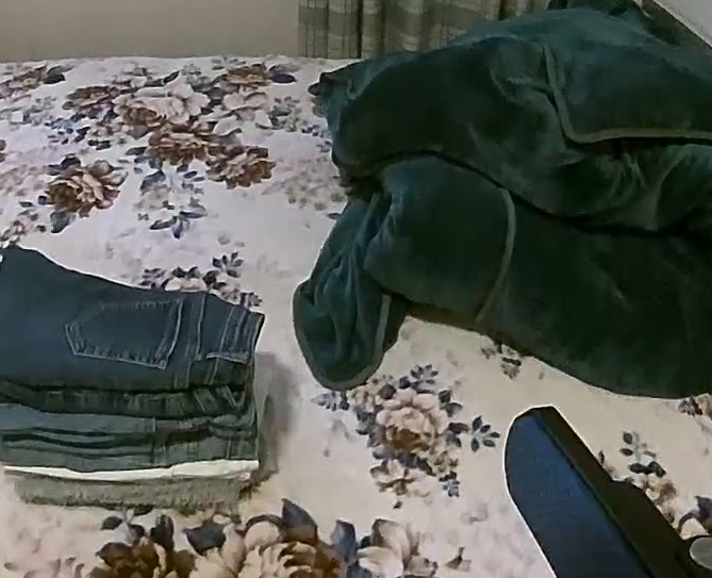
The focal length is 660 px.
Query: Tell me how far into the scene the point at (227, 1) sits, measured from the camera. Roughly is fine.
Result: I'd say 67 inches.
Query: Give me the depth of the point at (456, 557). Roughly is fine.
Result: About 29 inches from the camera.
Query: Distance from the point at (685, 486) to the point at (287, 298)? Roughly is fine.
Result: Close to 26 inches.
Query: Please tell me whether the point at (287, 298) or the point at (180, 475) is farther from the camera.
Result: the point at (287, 298)
